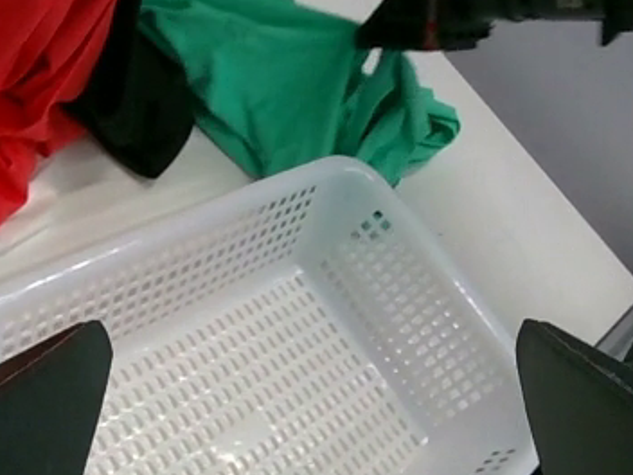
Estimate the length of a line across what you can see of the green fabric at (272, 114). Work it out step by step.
Real span ≈ 14.8 cm
Endpoints: (246, 172), (319, 14)
Span in pixels = √((319 - 246)² + (172 - 14)²) = 174 px
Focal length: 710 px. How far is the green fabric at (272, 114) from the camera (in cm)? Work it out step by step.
Depth = focal length · real span / span in pixels = 710 · 14.8 / 174 = 60.4 cm
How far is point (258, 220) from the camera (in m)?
0.497
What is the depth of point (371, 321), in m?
0.573
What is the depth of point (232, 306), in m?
0.546
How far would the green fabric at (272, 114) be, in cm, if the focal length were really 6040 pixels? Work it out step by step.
Depth = focal length · real span / span in pixels = 6040 · 14.8 / 174 = 513.7 cm
